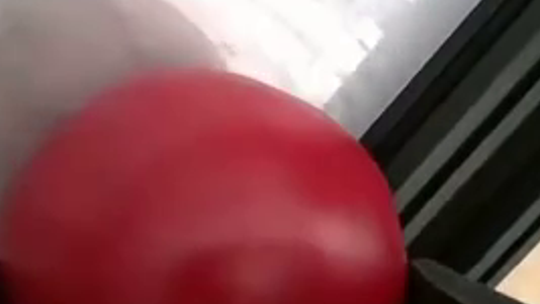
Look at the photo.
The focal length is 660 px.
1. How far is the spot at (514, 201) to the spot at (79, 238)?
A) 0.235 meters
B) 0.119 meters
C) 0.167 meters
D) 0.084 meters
C) 0.167 meters
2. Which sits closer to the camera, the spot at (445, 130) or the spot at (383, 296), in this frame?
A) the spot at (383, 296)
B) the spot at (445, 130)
A) the spot at (383, 296)
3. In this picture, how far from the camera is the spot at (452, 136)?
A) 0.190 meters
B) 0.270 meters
A) 0.190 meters
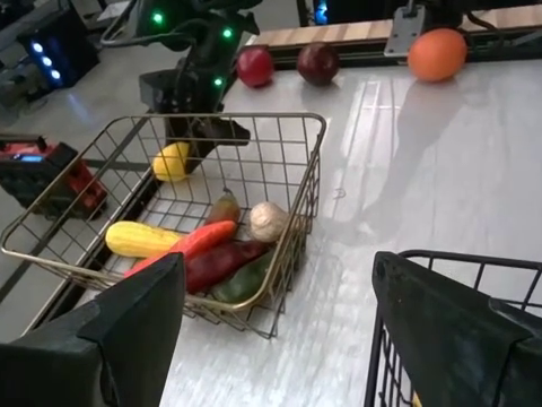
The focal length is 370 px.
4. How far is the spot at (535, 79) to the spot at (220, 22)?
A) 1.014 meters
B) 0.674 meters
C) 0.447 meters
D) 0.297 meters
C) 0.447 meters
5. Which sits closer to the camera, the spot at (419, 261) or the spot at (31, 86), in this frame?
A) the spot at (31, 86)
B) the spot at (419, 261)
B) the spot at (419, 261)
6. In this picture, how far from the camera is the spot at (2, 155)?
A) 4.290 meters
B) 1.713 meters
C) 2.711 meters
B) 1.713 meters
